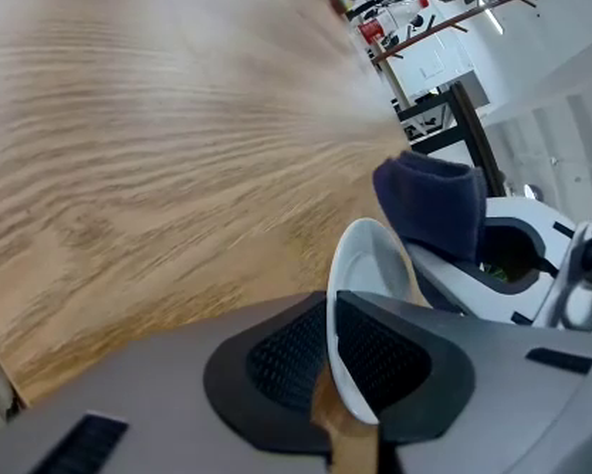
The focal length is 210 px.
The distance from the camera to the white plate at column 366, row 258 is 155 mm.
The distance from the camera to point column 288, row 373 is 84 mm.
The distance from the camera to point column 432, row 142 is 640 mm.
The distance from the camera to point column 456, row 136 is 579 mm.
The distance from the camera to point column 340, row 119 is 207 mm.
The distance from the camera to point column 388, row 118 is 423 mm.
